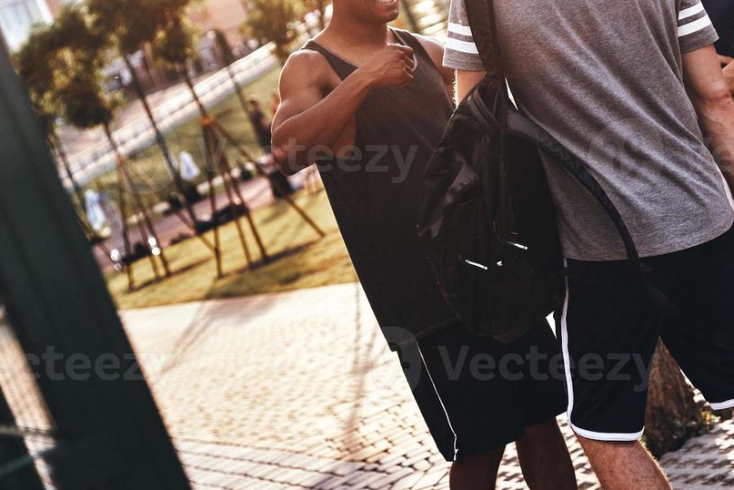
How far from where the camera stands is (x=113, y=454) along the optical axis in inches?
87.8

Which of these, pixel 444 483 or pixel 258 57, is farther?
pixel 258 57

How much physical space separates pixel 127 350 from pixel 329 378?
7742 millimetres

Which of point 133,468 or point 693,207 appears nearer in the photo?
point 133,468

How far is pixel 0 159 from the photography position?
213 centimetres

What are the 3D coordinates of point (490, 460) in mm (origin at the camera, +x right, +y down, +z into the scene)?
(387, 670, 4109)

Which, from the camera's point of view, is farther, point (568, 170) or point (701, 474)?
point (701, 474)

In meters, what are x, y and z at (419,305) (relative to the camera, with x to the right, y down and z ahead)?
(0.16, 0.18, 3.97)

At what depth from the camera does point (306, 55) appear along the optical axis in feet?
13.2

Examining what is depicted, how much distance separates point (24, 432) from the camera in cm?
246

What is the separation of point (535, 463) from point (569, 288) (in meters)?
0.87

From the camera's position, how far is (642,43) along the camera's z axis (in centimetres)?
329

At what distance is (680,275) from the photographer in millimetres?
3362

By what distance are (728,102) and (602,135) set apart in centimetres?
41

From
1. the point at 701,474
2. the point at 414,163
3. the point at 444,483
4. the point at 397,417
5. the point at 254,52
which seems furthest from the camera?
the point at 254,52

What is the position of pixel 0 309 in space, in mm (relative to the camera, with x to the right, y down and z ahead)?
(-635, 110, 2328)

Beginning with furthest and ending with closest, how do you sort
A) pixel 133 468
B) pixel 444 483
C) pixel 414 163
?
pixel 444 483, pixel 414 163, pixel 133 468

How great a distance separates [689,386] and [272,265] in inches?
517

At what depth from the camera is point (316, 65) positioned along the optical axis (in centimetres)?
398

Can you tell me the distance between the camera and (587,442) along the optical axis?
3446 millimetres

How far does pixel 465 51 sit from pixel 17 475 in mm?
1584

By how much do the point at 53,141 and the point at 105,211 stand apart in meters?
5.82

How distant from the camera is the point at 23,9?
218ft
